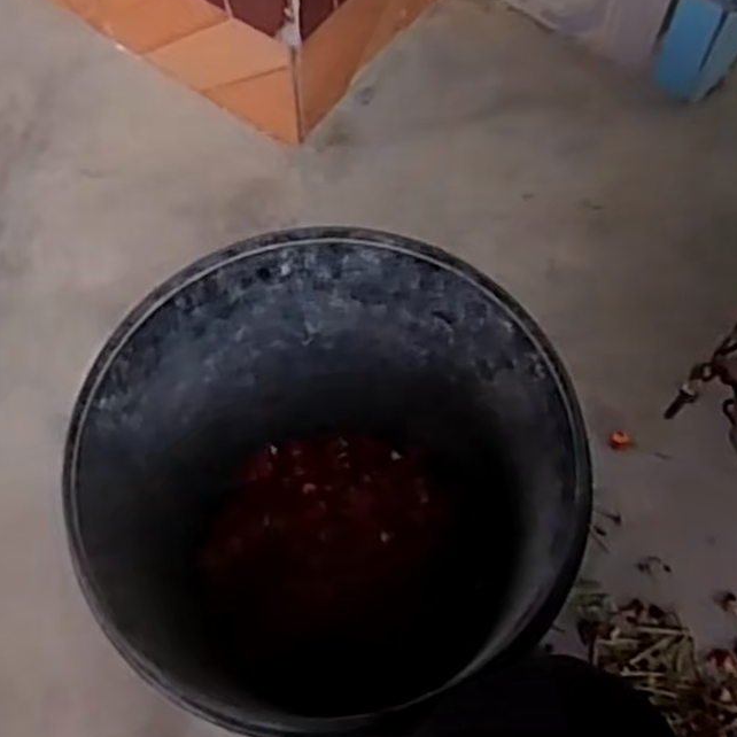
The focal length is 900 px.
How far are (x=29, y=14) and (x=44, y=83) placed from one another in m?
0.120

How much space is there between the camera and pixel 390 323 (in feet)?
2.199

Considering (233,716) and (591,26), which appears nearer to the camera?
(233,716)

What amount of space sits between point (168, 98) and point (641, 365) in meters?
0.612

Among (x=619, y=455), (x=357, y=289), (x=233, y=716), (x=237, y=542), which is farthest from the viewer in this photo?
(x=619, y=455)

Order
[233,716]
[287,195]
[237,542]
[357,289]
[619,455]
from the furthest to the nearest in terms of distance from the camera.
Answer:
[287,195] > [619,455] > [237,542] > [357,289] > [233,716]

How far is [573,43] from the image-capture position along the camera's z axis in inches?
42.07

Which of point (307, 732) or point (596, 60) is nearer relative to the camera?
point (307, 732)

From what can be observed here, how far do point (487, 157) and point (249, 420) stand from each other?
16.55 inches

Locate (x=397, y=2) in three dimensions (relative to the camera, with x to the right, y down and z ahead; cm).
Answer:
(3.2, -41.2, 101.7)

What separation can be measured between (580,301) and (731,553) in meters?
0.300

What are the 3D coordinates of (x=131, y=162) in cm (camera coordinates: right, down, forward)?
(-26.9, -23.3, 100.7)

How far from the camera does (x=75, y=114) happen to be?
102.7cm

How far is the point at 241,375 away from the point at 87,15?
62.9cm

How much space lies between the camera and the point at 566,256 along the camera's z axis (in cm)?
99.6

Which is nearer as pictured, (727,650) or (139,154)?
(727,650)

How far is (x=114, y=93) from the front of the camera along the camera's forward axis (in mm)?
1034

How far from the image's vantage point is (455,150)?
40.20 inches

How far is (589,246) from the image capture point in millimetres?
997

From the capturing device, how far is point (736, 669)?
0.843 meters

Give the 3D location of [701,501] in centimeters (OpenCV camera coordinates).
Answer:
(32.6, 13.0, 89.7)

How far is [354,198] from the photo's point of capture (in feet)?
3.319

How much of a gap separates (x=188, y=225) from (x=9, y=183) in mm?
213
